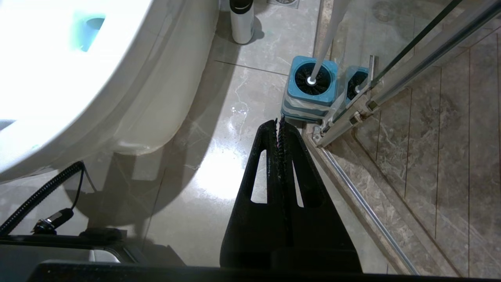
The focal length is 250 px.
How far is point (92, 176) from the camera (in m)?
0.655
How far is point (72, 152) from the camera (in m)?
0.321
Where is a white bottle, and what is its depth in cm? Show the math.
Location: (242, 37)
Edges: (231, 22), (253, 21)
Apparent size = sqrt((253 - 231)^2 + (22 - 21)^2) = 22 px
Physical size: about 6.0 cm
Depth = focal length * physical size / apparent size = 250 * 6.0 / 22 = 68.2 cm
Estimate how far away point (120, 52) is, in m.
0.294
